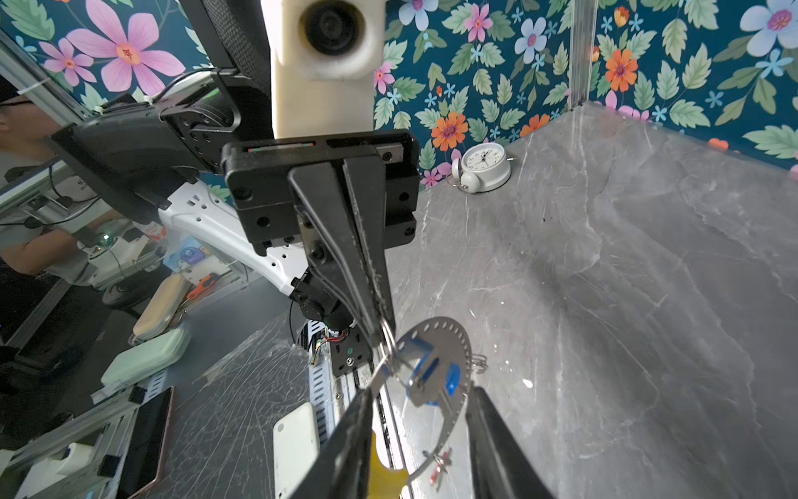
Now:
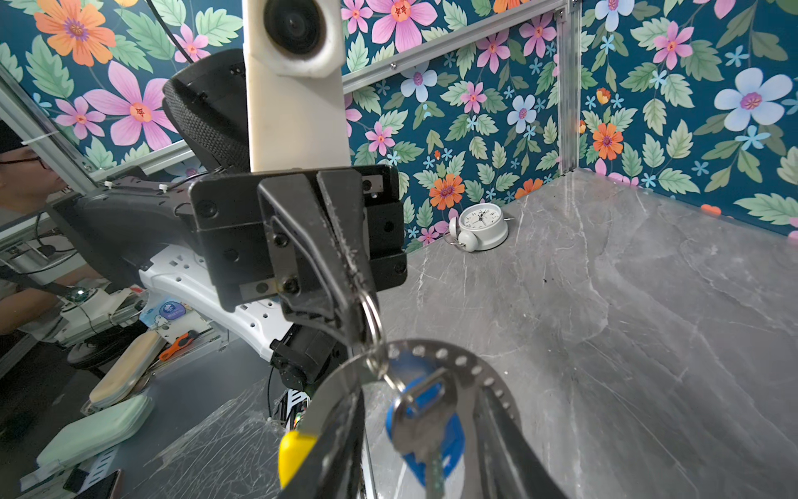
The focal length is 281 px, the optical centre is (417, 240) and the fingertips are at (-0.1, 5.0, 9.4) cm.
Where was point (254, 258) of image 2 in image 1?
[284, 222]
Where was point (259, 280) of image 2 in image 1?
[287, 235]
